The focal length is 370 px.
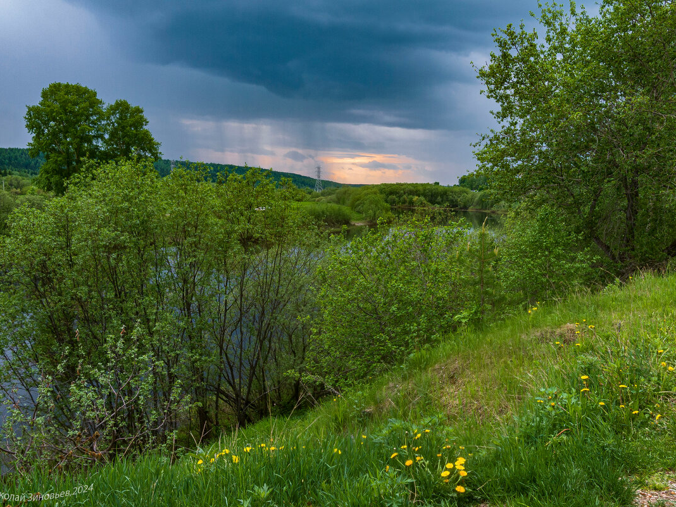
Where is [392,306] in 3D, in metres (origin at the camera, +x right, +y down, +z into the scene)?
(1.49, 1.42, 9.91)

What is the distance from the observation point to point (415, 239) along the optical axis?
11252 mm

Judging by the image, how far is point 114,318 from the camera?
12.5 meters

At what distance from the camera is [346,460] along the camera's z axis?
9.95ft

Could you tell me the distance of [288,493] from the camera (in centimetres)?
271

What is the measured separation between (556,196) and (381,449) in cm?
1244

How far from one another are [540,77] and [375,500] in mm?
13968

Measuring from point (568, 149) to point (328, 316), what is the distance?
910 centimetres

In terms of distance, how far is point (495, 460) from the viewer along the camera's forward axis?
9.38 feet

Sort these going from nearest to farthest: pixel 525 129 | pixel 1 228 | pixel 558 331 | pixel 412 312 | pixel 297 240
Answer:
1. pixel 558 331
2. pixel 412 312
3. pixel 525 129
4. pixel 297 240
5. pixel 1 228

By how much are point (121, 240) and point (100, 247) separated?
79 centimetres

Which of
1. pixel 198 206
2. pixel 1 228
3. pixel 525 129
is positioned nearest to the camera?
pixel 525 129

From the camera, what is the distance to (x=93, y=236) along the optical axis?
1299 centimetres

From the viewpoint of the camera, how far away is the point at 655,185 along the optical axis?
10117mm

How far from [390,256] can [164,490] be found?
8982mm

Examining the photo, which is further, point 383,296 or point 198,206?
point 198,206

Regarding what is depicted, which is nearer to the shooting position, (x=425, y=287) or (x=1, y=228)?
(x=425, y=287)

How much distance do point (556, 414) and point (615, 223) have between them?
1218cm

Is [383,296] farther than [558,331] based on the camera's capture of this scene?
Yes

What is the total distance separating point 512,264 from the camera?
34.9ft

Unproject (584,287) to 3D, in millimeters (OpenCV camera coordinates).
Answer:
(5433, 755, 7900)

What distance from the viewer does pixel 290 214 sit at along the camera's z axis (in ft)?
55.6

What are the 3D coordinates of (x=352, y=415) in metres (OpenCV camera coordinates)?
(0.26, 2.79, 6.33)
